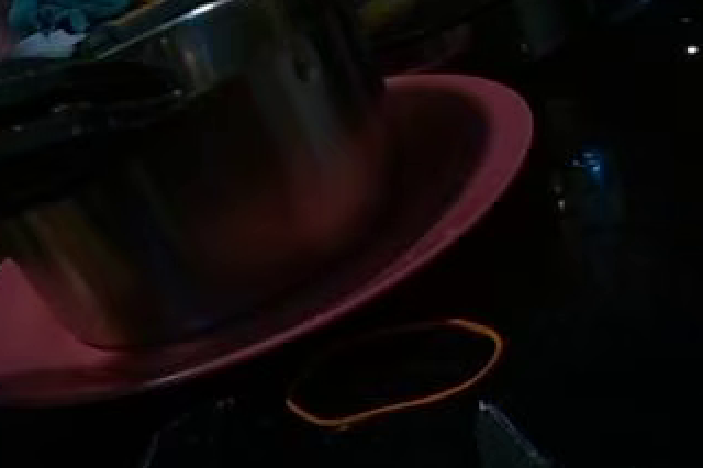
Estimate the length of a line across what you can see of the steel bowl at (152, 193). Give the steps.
Real span ≈ 12.7 cm
Endpoints: (19, 260), (380, 79)
Apparent span = √((380 - 19)² + (260 - 79)²) = 404 px
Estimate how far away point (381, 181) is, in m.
0.291
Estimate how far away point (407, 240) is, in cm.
26.9
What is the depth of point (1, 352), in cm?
30.2
